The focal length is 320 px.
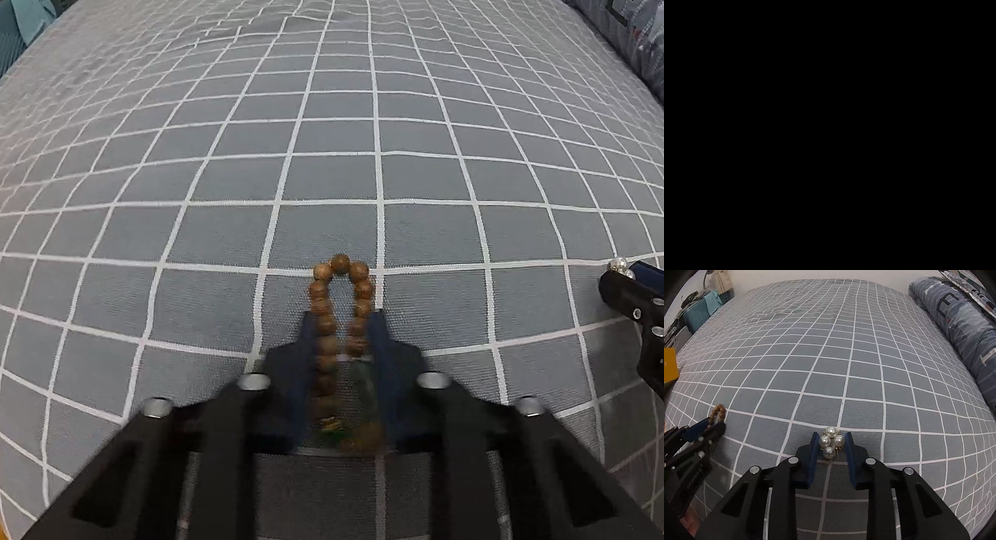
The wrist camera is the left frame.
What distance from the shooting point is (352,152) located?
0.171 metres

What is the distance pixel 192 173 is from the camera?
16.5cm

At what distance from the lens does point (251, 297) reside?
5.02 inches

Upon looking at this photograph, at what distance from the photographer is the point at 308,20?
295 millimetres

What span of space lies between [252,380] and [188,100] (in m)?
0.225

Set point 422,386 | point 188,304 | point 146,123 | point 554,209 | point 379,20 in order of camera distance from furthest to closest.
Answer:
point 379,20, point 146,123, point 554,209, point 188,304, point 422,386

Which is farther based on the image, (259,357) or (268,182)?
(268,182)

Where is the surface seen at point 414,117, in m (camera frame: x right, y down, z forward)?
(0.054, -0.101, 0.191)

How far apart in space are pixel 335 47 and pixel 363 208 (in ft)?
0.692

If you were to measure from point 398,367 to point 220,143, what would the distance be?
0.165 m

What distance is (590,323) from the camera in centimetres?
11.6

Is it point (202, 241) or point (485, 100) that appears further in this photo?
point (485, 100)

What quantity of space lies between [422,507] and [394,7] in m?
0.516

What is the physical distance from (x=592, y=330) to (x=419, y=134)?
5.92 inches

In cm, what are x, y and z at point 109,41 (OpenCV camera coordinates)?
(-37.3, -36.0, 32.7)

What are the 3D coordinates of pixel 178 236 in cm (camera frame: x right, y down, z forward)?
(-7.4, -1.5, 14.3)

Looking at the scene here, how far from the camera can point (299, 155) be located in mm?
170

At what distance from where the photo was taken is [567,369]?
0.352ft

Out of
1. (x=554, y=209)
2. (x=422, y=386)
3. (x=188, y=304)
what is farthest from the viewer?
(x=554, y=209)

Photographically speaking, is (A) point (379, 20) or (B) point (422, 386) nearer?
(B) point (422, 386)

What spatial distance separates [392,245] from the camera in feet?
0.457

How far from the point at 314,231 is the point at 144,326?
0.286 feet

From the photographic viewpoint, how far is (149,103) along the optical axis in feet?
0.693
